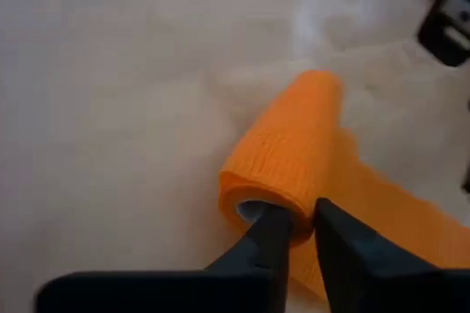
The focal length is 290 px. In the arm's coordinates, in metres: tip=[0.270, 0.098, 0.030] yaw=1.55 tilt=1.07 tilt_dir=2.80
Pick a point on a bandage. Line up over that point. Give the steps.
Bandage: pixel (283, 168)
Going straight down, the gripper lands at: (259, 242)
Gap right in the picture ~ -0.012 m, ignoring height (the point only appears right of the landing spot because of the viewpoint)
Gap up in the picture ~ 0.011 m
Picture right, in the arm's axes = (cos(yaw), sin(yaw)) = (cos(1.55), sin(1.55)) = (0.021, 1.000)
Picture up, in the arm's axes = (-sin(yaw), cos(yaw)) = (-1.000, 0.021)
Move = gap right * picture right + gap up * picture up = -0.012 * (0.021, 1.000) + 0.011 * (-1.000, 0.021) = (-0.011, -0.012) m
Target = tip + move = (0.270, 0.098) + (-0.011, -0.012) = (0.259, 0.086) m
Length of the move = sqrt((-0.011)**2 + (-0.012)**2) = 0.016 m
Lined up before moving (within 0.02 m)? 0.016 < 0.02, so yes
